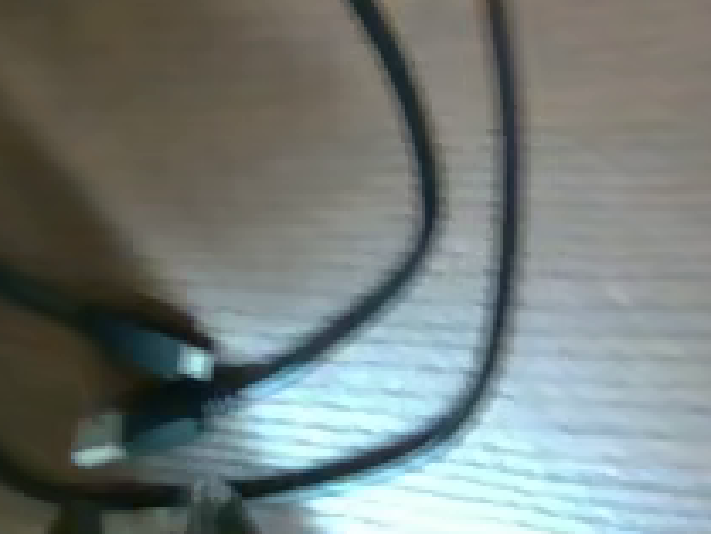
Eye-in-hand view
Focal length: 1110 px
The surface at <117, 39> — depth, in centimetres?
25.9 cm.

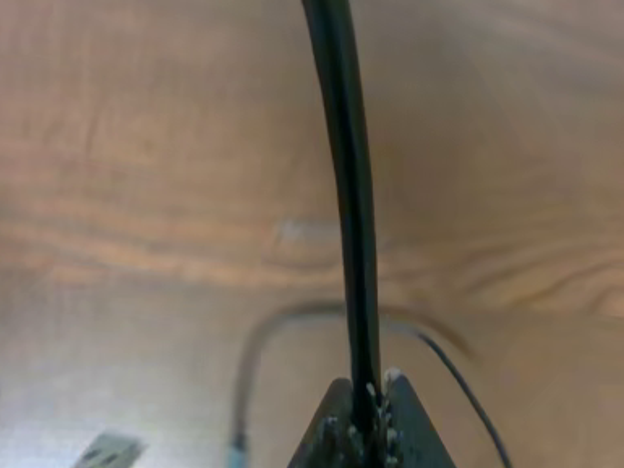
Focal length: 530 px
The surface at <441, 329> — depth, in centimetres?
38.2 cm.

